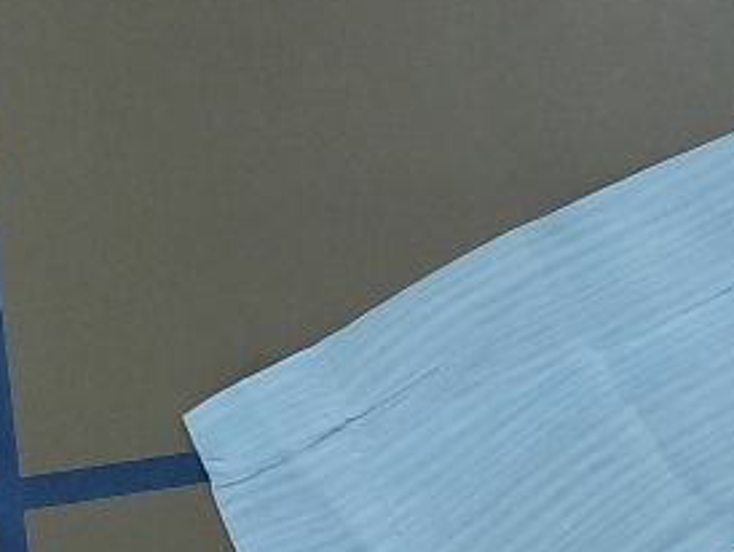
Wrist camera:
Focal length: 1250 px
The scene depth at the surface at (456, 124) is 0.421 metres.
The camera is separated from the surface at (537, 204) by 0.419 metres.
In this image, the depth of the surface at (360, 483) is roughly 0.384 metres.
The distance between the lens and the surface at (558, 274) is 0.413 metres.
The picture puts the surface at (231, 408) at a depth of 0.382 metres.
